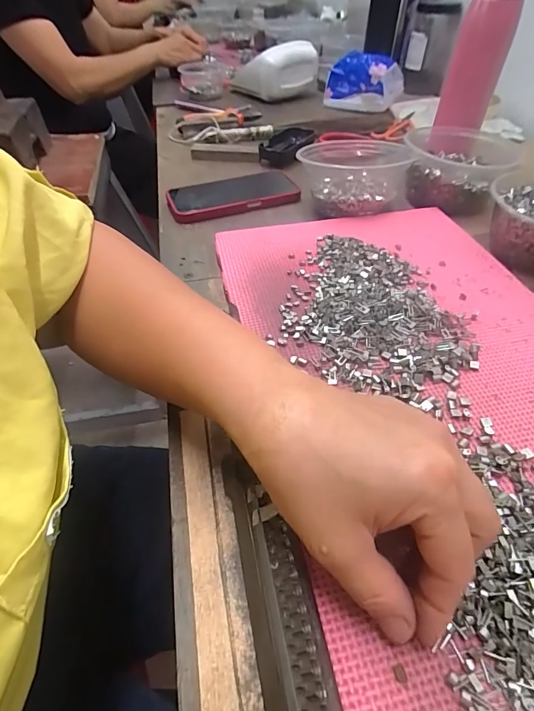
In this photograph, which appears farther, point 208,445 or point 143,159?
point 143,159

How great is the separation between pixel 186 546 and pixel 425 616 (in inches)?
4.91

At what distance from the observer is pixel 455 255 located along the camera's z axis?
1.258 ft

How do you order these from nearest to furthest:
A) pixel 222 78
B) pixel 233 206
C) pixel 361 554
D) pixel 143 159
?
pixel 361 554 < pixel 233 206 < pixel 222 78 < pixel 143 159

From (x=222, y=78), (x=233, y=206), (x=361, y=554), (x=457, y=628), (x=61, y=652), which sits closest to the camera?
(x=361, y=554)

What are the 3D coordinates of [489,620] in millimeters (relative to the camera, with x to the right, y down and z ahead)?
(102, 121, 173)

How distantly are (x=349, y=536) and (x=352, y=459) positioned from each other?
0.097 feet

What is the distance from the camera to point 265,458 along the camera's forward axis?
158 millimetres

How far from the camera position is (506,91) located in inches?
24.64

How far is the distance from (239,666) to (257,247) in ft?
1.120

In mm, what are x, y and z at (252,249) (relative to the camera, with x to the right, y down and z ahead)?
(-15, -111, 396)

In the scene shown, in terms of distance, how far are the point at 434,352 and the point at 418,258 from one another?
13.7 cm

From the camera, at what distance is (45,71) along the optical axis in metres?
0.842

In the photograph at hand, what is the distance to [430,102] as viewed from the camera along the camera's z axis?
2.253ft

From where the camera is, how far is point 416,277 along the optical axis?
0.357m

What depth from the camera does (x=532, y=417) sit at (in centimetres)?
25.5

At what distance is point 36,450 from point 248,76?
3.017 ft

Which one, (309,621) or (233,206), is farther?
(233,206)

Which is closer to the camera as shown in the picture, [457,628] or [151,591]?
[457,628]

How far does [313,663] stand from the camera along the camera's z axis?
6.21 inches

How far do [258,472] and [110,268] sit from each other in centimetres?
16.1

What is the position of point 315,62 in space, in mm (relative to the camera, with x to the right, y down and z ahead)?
(102, -620, 802)

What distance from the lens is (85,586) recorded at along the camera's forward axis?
326 millimetres
